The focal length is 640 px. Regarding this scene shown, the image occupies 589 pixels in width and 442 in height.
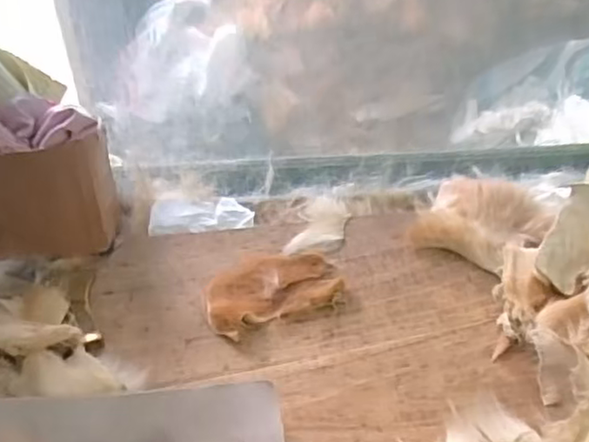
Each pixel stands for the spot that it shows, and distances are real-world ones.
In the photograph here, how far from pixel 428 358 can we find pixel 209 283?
0.682 feet

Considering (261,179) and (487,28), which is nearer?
(261,179)

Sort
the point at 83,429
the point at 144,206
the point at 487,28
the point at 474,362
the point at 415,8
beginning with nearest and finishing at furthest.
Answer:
the point at 83,429 < the point at 474,362 < the point at 144,206 < the point at 415,8 < the point at 487,28

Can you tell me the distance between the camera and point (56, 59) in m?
1.568

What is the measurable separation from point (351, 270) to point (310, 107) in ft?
4.779

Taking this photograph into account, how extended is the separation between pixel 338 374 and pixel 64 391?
0.212 m

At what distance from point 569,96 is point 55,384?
75.73 inches

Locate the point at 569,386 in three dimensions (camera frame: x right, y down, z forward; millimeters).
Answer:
(207, 125, 478)

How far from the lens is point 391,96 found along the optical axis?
1996 millimetres

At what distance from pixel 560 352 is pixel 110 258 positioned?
41.2 cm

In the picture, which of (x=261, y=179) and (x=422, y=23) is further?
(x=422, y=23)

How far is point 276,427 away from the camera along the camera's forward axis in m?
0.454

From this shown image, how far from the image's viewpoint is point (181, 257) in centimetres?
62.1

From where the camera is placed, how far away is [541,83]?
2.068 meters

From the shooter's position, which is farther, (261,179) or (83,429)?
(261,179)

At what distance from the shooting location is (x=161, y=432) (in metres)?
0.455

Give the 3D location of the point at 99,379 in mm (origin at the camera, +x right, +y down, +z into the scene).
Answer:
(-150, 122, 489)

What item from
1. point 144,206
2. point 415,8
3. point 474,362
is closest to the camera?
point 474,362

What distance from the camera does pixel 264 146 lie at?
2021mm

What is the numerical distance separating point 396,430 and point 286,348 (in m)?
0.114

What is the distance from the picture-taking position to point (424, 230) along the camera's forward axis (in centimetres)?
62.9

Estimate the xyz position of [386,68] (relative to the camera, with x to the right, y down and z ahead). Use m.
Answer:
(0.285, -0.472, 1.968)

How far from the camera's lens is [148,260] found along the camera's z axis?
61.9 centimetres
